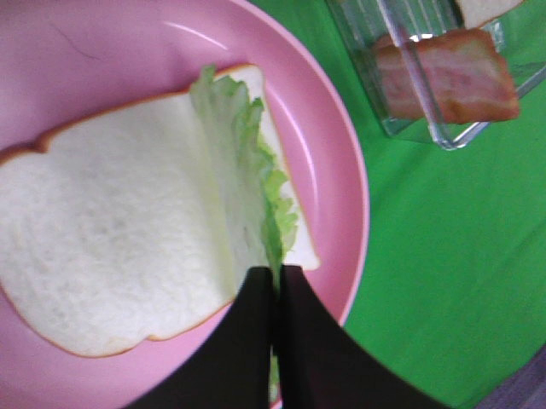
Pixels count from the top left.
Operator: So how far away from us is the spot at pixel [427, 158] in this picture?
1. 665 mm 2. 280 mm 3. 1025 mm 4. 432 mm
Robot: 2. 280 mm
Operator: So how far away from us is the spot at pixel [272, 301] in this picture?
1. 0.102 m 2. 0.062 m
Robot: 1. 0.102 m
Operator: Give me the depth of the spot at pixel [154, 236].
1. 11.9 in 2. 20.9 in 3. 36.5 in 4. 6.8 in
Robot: 4. 6.8 in
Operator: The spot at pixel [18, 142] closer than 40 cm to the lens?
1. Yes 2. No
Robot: 1. Yes
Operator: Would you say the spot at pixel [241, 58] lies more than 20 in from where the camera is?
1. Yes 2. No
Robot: 2. No
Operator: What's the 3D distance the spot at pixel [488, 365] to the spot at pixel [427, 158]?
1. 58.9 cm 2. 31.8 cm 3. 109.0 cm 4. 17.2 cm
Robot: 4. 17.2 cm
